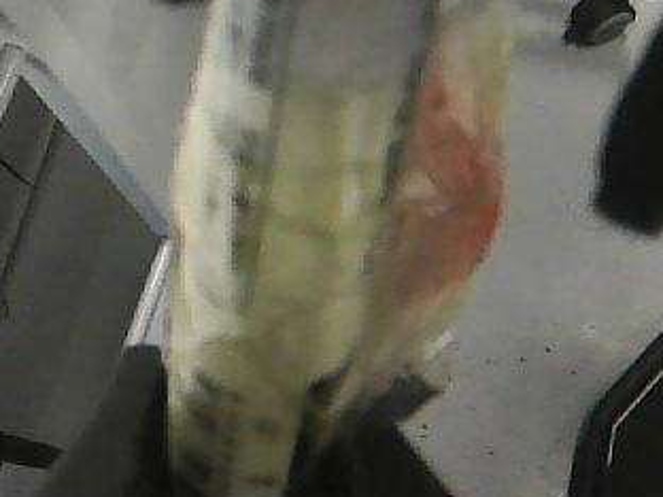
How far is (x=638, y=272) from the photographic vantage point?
1080 mm

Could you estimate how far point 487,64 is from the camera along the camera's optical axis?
91 millimetres

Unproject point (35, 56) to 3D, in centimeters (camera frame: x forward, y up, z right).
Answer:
(39.5, 7.4, -11.5)

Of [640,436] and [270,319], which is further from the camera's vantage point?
[640,436]

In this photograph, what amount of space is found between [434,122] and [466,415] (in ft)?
3.234

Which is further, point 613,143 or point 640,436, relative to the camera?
point 640,436

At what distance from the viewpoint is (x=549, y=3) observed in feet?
3.860

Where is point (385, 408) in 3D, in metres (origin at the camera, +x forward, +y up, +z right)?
(0.096, -0.014, 0.005)

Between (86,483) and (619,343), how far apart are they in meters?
1.022

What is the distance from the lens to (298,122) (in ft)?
0.213

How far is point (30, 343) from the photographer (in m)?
1.110

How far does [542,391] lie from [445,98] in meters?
0.994

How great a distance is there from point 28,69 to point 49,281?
75.2 centimetres

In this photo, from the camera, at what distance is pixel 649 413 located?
91.4 cm

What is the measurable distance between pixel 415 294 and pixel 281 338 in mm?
20

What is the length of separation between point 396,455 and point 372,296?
0.65 inches

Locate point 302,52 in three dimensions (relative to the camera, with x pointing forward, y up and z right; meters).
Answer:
(0.062, 0.012, -0.002)

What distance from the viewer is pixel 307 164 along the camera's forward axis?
2.64 inches

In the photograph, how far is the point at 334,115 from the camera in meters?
0.065

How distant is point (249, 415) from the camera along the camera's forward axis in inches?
3.25
